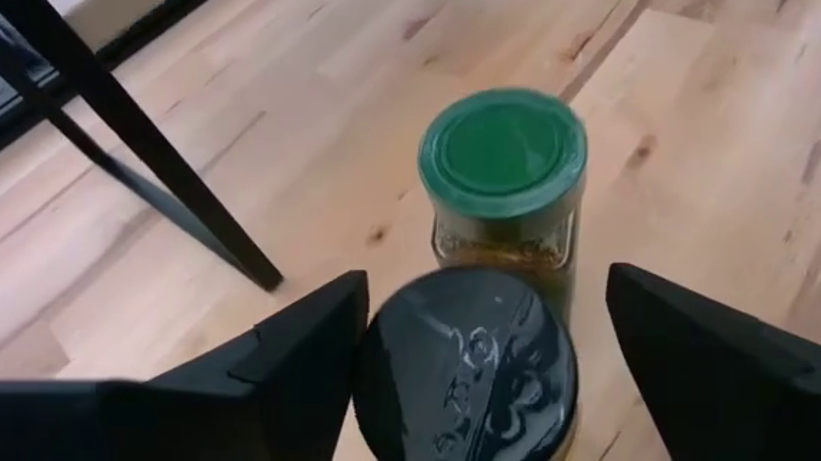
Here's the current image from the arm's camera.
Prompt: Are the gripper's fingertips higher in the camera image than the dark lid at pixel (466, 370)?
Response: yes

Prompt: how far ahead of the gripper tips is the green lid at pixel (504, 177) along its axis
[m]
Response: 0.014 m

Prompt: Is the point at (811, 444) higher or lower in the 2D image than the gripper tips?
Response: lower

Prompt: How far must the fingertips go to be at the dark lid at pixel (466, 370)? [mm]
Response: 26 mm

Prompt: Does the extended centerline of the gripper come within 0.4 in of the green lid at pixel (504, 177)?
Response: no

